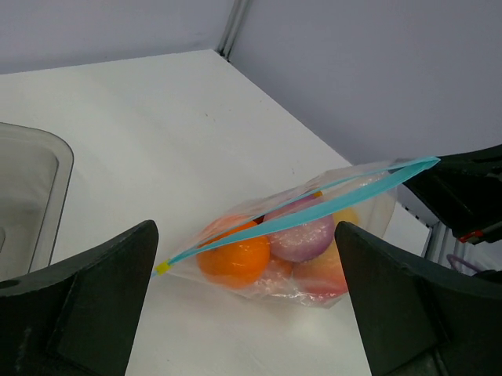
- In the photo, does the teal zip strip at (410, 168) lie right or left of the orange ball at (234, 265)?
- right
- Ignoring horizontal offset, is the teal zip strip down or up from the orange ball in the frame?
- up
